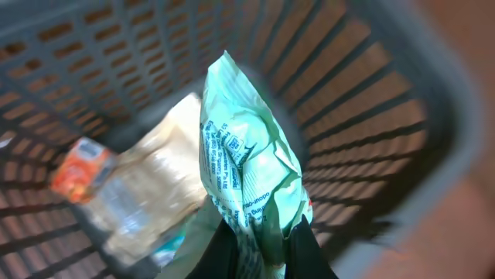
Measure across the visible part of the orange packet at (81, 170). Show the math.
Physical size ≈ 5.5 cm
Endpoints: (64, 159), (101, 184)
Apparent size = √((101 − 64)² + (184 − 159)²) = 45 px
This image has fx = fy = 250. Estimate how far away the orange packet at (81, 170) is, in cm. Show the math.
Depth = focal length × physical size / apparent size = 250 × 5.5 / 45 = 30.6 cm
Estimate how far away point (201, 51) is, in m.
0.343
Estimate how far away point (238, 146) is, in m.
0.080
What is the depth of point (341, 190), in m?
0.297
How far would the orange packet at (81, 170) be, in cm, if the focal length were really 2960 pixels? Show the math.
Depth = focal length × physical size / apparent size = 2960 × 5.5 / 45 = 361.8 cm
